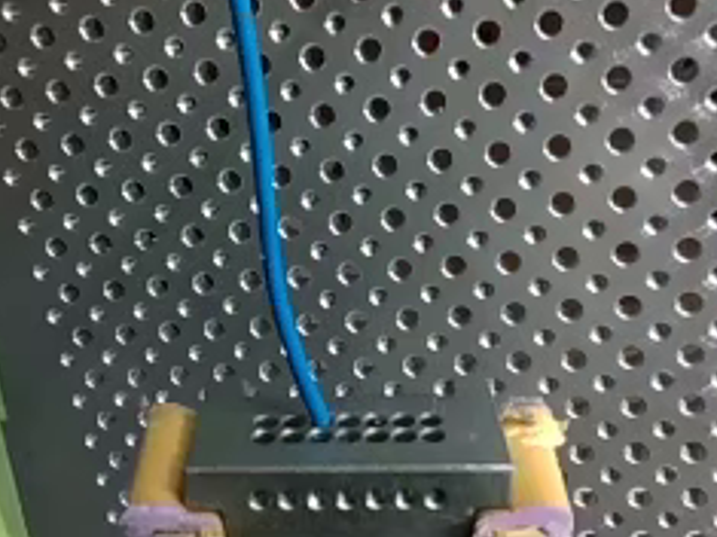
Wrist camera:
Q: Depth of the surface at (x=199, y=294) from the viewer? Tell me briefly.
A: Somewhere near 36 cm.
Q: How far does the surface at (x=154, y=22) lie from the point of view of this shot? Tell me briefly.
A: I'd estimate 32 cm.
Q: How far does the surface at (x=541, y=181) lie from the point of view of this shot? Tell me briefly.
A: That's 32 cm.
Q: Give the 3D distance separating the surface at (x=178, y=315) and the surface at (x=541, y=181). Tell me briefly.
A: Straight line: 15 cm.
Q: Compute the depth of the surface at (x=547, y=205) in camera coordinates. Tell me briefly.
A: I'd say 32 cm.
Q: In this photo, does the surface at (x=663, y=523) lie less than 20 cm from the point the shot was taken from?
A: No.
